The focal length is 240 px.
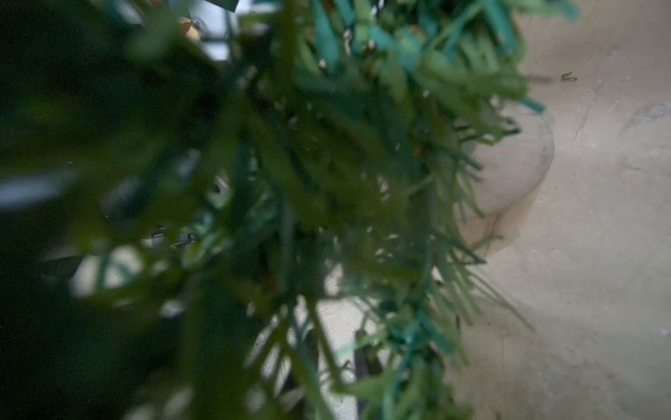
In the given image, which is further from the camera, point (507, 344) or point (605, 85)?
point (605, 85)

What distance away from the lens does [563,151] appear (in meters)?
0.163

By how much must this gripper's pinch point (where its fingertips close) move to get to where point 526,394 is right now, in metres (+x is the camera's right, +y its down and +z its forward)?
(0.090, 0.031, 0.016)

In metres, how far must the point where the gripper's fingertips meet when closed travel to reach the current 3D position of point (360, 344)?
0.014

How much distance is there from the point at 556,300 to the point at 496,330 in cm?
3.4

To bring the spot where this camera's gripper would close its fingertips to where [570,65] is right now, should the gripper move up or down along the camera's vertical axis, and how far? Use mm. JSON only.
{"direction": "up", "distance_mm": 163}

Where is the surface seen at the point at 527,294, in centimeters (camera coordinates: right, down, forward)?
(10.7, 4.4, 13.0)

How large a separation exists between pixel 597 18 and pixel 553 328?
0.885 ft

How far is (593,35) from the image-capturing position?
20.5 cm

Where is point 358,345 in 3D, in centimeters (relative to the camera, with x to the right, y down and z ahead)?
(0.9, 4.6, 8.6)

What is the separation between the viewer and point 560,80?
19.3 centimetres

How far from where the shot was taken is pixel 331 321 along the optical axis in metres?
0.160

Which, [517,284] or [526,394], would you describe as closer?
[526,394]

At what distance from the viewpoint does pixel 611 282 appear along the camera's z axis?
120 mm

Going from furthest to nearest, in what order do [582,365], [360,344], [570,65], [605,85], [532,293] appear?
[570,65]
[605,85]
[532,293]
[582,365]
[360,344]

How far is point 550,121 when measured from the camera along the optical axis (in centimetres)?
17.8

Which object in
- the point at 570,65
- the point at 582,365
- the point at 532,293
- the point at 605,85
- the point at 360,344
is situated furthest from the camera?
the point at 570,65

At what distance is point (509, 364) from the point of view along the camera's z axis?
0.387ft

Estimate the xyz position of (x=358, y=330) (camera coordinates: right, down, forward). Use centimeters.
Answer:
(1.5, 6.8, 14.2)

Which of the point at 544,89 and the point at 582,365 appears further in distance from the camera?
the point at 544,89

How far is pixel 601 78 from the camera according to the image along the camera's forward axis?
0.181 meters

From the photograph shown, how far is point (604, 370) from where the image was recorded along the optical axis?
0.106 metres

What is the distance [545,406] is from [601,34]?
27.8 centimetres

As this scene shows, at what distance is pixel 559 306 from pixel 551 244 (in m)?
0.033

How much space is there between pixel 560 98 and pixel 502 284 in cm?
15.4

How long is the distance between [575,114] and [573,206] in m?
0.077
